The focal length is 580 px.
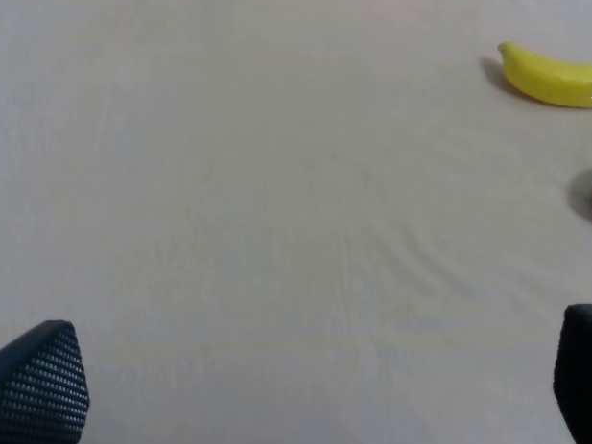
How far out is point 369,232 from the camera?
1.408 feet

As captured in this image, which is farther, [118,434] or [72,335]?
[118,434]

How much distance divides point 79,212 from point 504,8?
0.439m

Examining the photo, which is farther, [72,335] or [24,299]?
[24,299]

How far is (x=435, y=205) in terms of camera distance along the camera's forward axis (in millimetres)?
444

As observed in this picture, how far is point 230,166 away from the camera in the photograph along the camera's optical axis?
460 mm

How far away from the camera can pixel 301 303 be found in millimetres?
396

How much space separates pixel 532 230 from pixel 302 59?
24.7 centimetres

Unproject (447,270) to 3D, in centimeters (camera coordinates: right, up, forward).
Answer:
(10.7, -3.5, 41.3)

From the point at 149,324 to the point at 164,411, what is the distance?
0.193 feet

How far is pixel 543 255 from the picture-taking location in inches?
16.60

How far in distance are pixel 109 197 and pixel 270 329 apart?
16.1cm

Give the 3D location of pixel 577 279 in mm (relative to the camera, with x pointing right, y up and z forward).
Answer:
(197, -40, 411)

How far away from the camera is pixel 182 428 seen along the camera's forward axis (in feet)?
1.147

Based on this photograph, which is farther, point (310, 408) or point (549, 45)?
point (549, 45)

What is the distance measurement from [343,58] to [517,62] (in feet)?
0.490

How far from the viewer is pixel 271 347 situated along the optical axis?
379mm

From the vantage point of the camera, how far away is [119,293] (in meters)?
0.397

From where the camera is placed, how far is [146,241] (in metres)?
0.421

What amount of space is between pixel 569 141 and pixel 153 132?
13.38 inches

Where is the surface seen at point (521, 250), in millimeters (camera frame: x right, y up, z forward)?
(163, -21, 423)

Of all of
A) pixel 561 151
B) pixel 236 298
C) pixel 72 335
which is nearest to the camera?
pixel 72 335

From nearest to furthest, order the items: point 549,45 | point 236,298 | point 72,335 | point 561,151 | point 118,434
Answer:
point 72,335
point 118,434
point 236,298
point 561,151
point 549,45
